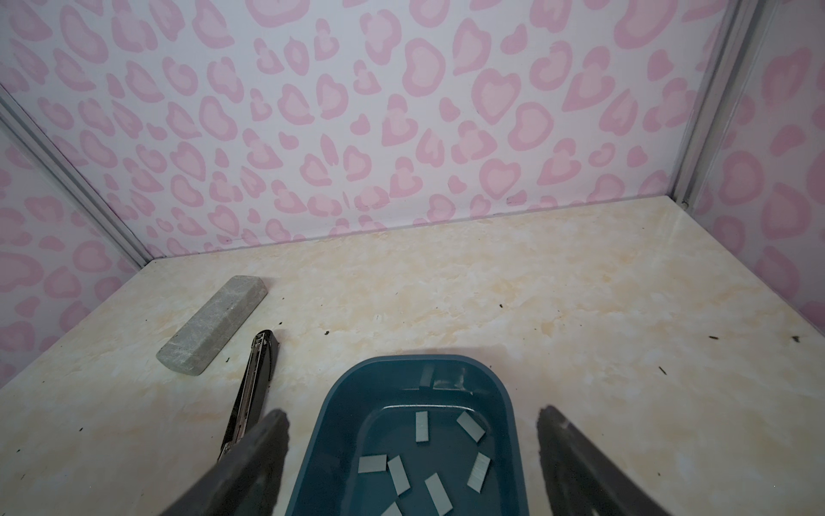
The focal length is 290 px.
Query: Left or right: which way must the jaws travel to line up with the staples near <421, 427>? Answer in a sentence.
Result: For alignment with the staples near <421, 427>, the direction of travel is right.
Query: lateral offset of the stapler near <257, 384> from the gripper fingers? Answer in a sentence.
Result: Taken left-right from the claw, the stapler near <257, 384> is located 17.8 cm to the left.
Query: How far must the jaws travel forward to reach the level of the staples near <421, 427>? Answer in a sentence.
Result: Along the tool axis, the staples near <421, 427> sit beyond the tool tip by 12.2 cm.
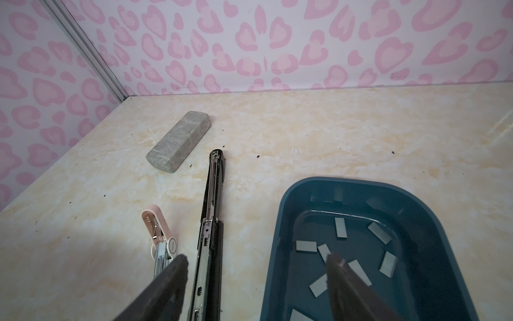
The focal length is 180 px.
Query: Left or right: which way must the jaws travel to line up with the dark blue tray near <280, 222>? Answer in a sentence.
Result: For alignment with the dark blue tray, the direction of travel is right.
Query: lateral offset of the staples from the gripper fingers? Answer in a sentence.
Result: Taken left-right from the claw, the staples are located 12.2 cm to the right.
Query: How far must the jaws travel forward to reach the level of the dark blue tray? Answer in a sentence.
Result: Along the tool axis, the dark blue tray sits beyond the tool tip by 9.5 cm.
